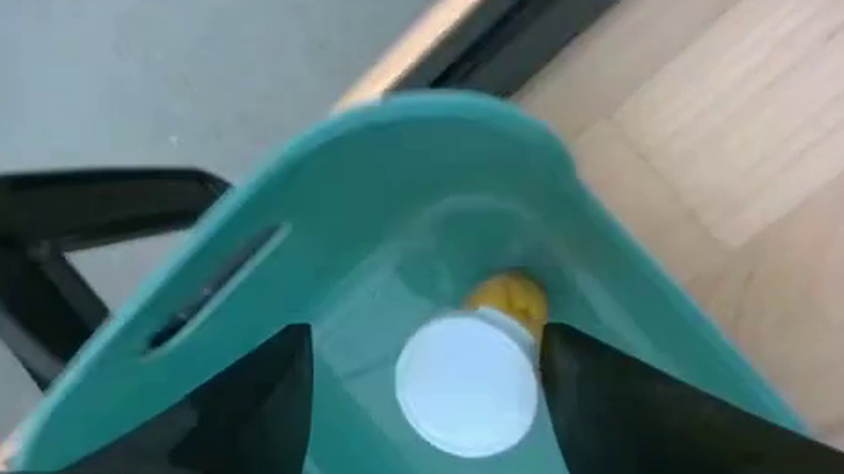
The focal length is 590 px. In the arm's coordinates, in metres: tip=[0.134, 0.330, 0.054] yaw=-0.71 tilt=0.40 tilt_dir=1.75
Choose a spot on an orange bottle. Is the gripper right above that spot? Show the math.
Orange bottle: pixel (473, 380)
Spot straight below the gripper: (431, 352)
Gap right in the picture ≈ 0.008 m
Gap up in the picture ≈ -0.002 m
Picture right, in the arm's axes = (cos(yaw), sin(yaw)) = (cos(-0.71), sin(-0.71)) = (0.758, -0.652)
Picture up, in the arm's axes = (-sin(yaw), cos(yaw)) = (0.652, 0.758)
Move = gap right × picture right + gap up × picture up = 0.008 × (0.758, -0.652) + (-0.002) × (0.652, 0.758) = (0.005, -0.007) m
New position = tip + move = (0.134, 0.330) + (0.005, -0.007) = (0.139, 0.323) m
Length of the move = √(0.005² + (-0.007)²) = 0.009 m
Lined up (within 0.02 m)? 0.009 < 0.02, so yes
